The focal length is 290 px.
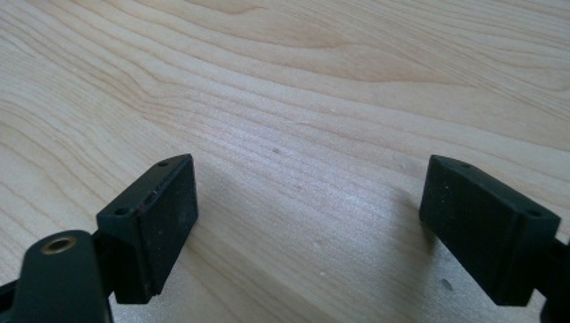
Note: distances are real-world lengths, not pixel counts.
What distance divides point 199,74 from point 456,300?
129 mm

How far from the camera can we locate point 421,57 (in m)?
0.136

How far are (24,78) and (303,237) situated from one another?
142mm

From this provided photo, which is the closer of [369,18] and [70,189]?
[70,189]

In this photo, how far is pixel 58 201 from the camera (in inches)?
4.10

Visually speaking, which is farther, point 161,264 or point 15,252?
point 15,252

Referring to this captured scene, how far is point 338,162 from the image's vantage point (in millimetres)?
111

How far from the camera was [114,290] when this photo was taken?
6.1cm

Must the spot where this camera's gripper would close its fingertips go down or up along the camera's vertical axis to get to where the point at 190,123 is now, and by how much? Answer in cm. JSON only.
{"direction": "up", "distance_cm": 2.2}

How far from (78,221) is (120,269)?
2.15 inches

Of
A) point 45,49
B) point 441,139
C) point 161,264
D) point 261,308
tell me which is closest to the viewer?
point 161,264

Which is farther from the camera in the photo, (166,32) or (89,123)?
(166,32)

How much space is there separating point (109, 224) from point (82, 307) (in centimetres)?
1.8

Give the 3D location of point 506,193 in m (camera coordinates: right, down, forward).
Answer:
(0.050, 0.007, 0.065)

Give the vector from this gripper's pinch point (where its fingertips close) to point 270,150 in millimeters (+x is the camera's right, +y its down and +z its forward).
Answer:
(-14, -11, 1)

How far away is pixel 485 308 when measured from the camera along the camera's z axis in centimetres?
8.8

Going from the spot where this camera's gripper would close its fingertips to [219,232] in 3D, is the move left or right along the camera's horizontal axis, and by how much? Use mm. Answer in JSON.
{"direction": "left", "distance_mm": 31}

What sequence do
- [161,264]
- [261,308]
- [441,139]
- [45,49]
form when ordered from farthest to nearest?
[45,49]
[441,139]
[261,308]
[161,264]

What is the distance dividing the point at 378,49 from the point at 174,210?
11.7 cm

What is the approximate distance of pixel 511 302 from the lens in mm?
63

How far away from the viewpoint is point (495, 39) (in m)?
0.141

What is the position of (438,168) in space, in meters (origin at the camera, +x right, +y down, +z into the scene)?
(0.044, 0.002, 0.082)

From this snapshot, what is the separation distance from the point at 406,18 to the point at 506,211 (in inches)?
4.80

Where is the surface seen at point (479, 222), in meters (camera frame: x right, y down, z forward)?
(0.046, 0.014, 0.068)

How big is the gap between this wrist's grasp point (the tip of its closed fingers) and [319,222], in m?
0.019

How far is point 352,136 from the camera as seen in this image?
116 millimetres

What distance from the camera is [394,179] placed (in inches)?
4.24
